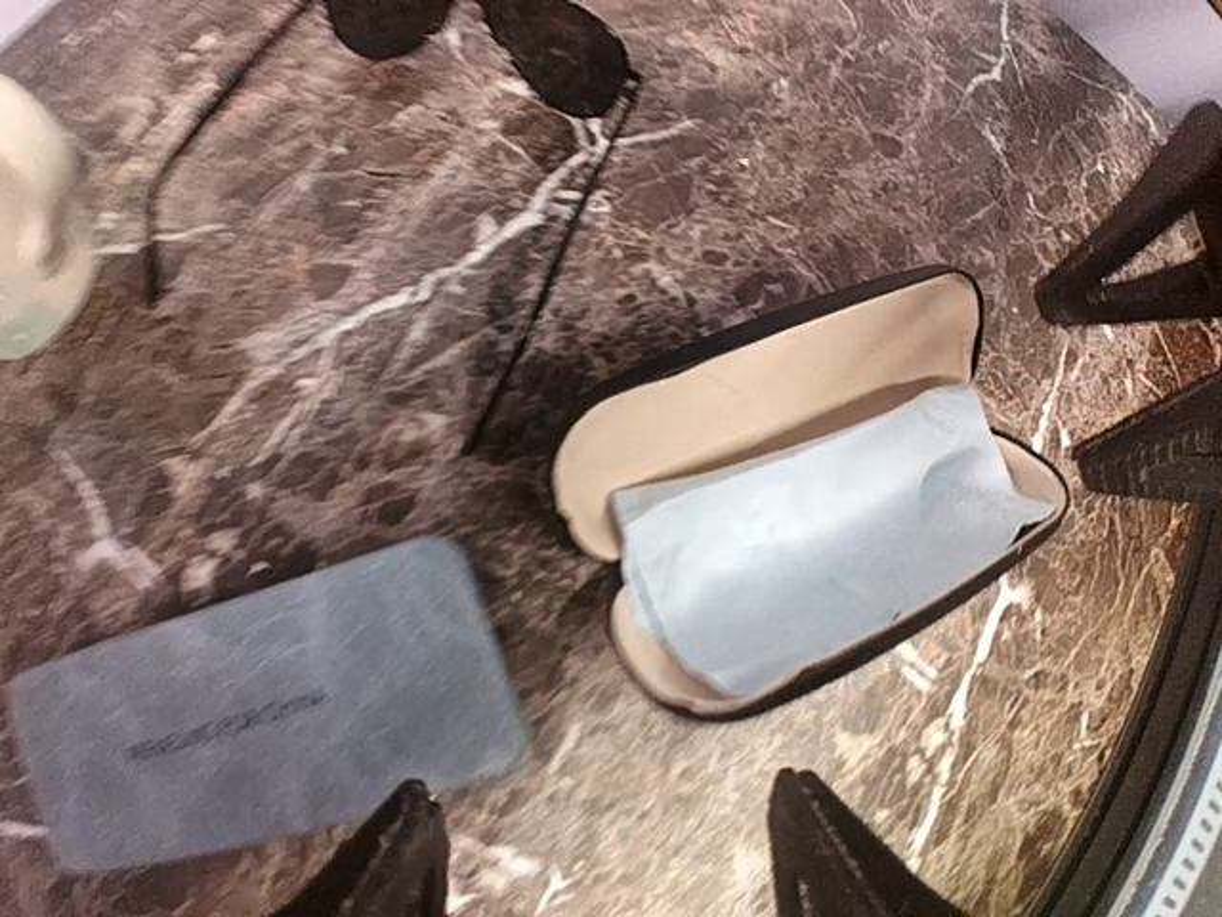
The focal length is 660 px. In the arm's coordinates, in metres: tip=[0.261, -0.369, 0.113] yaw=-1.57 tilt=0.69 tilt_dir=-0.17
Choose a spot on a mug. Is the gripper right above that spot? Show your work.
Mug: at (48, 266)
Spot straight below the gripper: (563, 724)
Offset right in the picture ~ -0.190 m
Offset up in the picture ~ 0.144 m
Picture right, in the arm's axes = (cos(yaw), sin(yaw)) = (cos(-1.57), sin(-1.57)) = (0.001, -1.000)
Picture up, in the arm's axes = (-sin(yaw), cos(yaw)) = (1.000, 0.001)
Move = offset right * picture right + offset up * picture up = -0.190 * (0.001, -1.000) + 0.144 * (1.000, 0.001) = (0.144, 0.190) m
Target = tip + move = (0.261, -0.369) + (0.144, 0.190) = (0.405, -0.179) m
Length of the move = sqrt(0.144**2 + 0.190**2) = 0.238 m
Lined up (within 0.02 m)? 0.238 >= 0.02, so no
